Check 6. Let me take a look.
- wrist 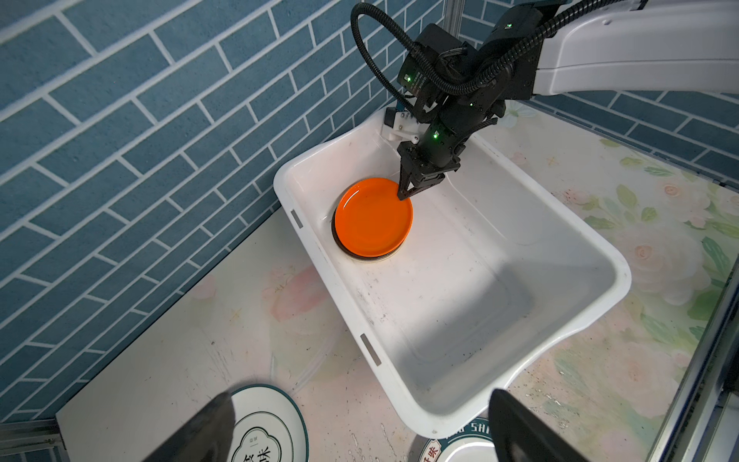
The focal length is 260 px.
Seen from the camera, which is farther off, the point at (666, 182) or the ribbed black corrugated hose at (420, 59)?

point at (666, 182)

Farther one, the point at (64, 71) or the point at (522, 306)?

point at (522, 306)

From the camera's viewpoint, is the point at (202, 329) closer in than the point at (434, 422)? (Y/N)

N

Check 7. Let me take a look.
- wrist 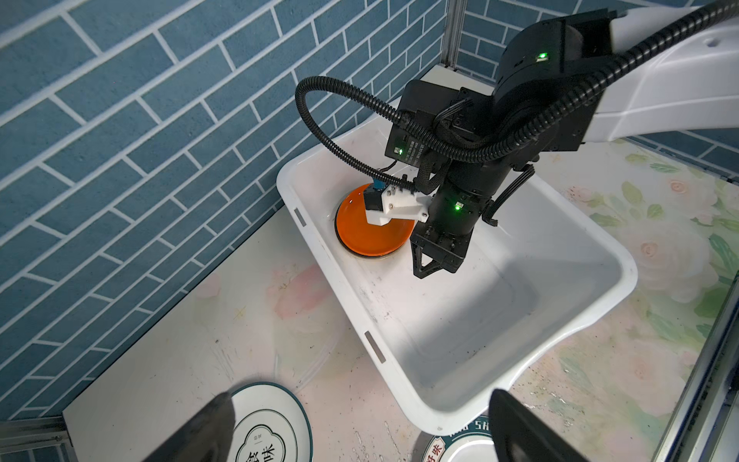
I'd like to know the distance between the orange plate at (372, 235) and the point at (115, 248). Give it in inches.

16.2

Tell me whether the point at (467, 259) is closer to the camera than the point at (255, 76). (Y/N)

N

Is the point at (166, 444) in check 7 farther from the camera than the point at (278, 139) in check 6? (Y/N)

N

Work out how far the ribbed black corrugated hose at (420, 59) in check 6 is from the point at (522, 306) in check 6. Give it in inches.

15.0

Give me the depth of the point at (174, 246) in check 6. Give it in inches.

18.6

